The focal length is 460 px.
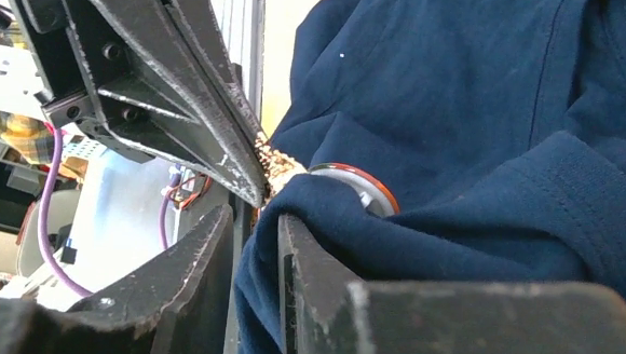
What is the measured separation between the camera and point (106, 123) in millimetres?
186

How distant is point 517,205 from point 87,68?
0.156 meters

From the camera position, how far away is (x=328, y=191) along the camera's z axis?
0.445ft

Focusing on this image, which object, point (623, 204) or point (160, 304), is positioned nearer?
point (160, 304)

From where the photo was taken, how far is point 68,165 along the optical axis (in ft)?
4.510

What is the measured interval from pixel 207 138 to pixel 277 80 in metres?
0.284

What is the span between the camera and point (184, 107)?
0.168 m

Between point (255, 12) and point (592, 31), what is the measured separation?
1.304 ft

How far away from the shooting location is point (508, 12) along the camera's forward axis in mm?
257

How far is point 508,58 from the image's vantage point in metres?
0.250

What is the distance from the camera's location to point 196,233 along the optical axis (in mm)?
116

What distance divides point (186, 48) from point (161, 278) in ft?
0.312

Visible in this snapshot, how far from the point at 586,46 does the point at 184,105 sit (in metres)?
0.183

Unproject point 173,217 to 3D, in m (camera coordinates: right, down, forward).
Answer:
(-0.158, 0.046, 0.512)

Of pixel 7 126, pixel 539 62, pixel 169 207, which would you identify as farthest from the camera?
pixel 7 126

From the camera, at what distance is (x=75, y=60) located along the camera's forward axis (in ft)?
0.589

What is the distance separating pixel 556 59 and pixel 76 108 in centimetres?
21.7

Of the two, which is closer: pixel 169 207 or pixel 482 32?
pixel 482 32

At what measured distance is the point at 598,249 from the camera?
135mm

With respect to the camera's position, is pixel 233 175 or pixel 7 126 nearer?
pixel 233 175

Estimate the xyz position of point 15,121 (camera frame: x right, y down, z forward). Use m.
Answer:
(-0.511, -0.095, 0.746)

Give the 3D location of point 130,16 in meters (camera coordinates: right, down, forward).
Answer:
(-0.059, -0.052, 0.143)

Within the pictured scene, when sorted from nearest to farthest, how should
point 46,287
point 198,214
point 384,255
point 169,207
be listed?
point 384,255
point 198,214
point 169,207
point 46,287
